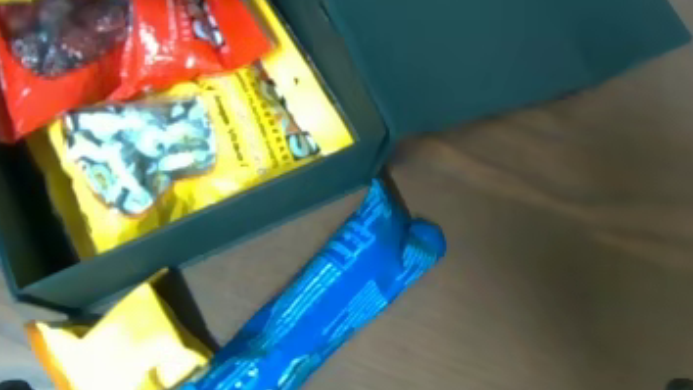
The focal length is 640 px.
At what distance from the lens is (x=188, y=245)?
1.031 ft

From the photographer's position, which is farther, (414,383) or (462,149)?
(462,149)

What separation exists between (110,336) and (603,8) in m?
0.36

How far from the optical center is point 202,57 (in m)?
0.33

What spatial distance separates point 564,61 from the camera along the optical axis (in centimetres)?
40.0

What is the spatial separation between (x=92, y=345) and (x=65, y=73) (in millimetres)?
134

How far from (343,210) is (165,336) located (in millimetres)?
119

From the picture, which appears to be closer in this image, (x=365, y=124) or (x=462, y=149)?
(x=365, y=124)

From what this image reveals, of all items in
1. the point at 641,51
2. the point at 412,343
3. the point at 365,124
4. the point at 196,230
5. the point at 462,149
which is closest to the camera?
the point at 196,230

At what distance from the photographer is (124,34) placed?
1.070ft

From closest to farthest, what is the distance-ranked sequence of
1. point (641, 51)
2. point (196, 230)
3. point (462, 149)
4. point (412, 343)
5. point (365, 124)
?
1. point (196, 230)
2. point (365, 124)
3. point (412, 343)
4. point (462, 149)
5. point (641, 51)

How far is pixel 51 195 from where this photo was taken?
318 millimetres

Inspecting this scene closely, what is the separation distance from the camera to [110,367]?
302mm

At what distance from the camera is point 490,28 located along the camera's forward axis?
0.40 m

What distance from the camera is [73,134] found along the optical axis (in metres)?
0.32

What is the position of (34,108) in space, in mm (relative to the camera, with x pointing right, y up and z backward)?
(-152, 42, -306)

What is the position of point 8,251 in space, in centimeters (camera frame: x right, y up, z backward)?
(-14.0, -2.4, -26.1)

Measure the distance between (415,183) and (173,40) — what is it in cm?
15.7

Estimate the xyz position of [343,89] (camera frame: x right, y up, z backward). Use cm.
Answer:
(-0.2, 5.5, -32.9)

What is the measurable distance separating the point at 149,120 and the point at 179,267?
0.08 metres

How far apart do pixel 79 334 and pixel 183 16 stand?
0.553ft

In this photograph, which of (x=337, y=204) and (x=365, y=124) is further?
(x=337, y=204)

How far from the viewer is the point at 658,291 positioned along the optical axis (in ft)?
1.22
